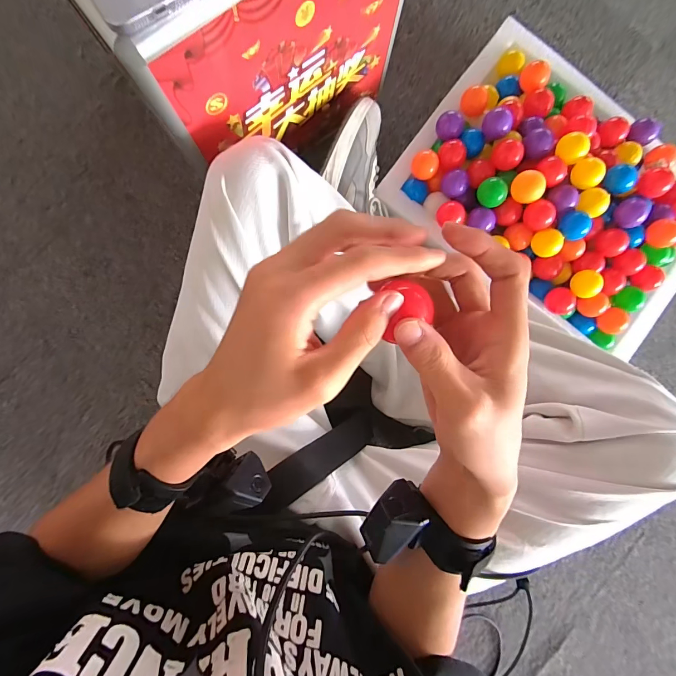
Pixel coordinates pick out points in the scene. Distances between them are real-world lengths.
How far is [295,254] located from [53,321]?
0.519 meters

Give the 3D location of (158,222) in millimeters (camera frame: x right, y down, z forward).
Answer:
(-271, -175, 545)

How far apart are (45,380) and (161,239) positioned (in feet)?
0.864

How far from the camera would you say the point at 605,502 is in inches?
13.68

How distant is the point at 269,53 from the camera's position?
34.0 centimetres

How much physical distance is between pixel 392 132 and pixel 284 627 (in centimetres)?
63.2

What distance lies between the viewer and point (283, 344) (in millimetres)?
169

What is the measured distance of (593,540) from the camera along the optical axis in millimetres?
358

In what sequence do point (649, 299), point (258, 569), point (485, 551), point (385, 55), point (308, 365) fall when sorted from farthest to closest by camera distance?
point (649, 299) > point (385, 55) > point (258, 569) > point (485, 551) > point (308, 365)

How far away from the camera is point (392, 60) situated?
571 mm

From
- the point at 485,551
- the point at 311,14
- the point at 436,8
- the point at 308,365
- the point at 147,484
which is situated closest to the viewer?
the point at 308,365

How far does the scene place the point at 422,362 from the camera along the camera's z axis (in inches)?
7.39

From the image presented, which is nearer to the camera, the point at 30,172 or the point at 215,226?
the point at 215,226

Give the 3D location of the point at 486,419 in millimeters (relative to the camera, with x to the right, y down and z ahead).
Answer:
(78, 43, 190)

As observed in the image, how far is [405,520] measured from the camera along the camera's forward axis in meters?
0.244

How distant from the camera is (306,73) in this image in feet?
1.313

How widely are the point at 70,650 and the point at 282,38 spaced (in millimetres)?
473

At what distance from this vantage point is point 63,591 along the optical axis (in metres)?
0.230

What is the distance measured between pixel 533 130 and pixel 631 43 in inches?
13.83

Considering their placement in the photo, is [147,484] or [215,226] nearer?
[147,484]

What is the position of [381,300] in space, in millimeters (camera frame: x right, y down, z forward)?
(22, -19, 180)

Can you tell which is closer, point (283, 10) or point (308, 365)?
point (308, 365)

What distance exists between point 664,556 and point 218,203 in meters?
0.855
